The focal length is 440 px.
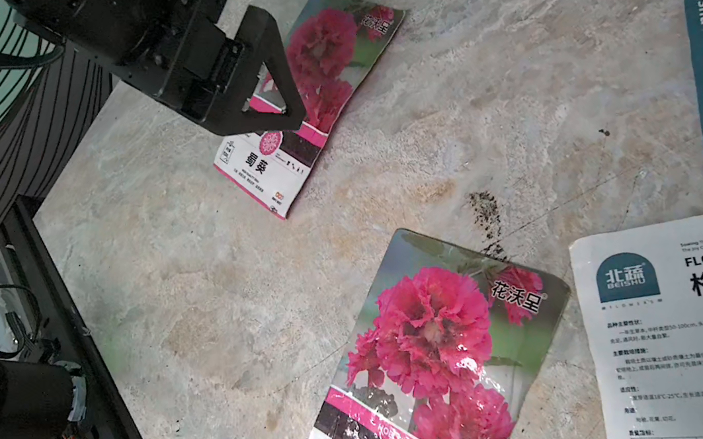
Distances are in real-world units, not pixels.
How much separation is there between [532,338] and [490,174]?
9.5cm

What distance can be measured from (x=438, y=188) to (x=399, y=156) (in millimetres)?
39

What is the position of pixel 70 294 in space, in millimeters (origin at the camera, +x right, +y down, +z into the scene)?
(-290, 74, 467)

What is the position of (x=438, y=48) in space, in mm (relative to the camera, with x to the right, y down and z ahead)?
(63, -111, 327)

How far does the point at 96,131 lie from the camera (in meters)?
0.54

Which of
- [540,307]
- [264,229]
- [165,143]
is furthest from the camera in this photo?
[165,143]

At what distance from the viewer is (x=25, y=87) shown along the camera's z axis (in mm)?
542

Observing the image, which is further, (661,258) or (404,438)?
(404,438)

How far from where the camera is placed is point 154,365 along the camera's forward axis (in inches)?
14.42

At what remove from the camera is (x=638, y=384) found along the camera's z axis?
0.650 ft

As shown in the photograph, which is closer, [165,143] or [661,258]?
[661,258]

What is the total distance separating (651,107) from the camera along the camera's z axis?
0.24 meters

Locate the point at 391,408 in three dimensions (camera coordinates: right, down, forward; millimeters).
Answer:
(24, 104, 252)

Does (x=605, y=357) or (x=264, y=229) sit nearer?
(x=605, y=357)

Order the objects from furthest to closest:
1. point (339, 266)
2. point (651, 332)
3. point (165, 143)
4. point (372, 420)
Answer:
point (165, 143) → point (339, 266) → point (372, 420) → point (651, 332)

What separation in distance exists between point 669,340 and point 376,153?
203mm

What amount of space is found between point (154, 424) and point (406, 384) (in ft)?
0.72

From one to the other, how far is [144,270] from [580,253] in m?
0.36

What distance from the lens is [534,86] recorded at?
28.0 cm

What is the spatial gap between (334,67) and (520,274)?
0.710 feet

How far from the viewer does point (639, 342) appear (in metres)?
0.20

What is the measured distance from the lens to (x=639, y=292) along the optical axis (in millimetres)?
211

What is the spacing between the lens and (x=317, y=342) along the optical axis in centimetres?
29.5
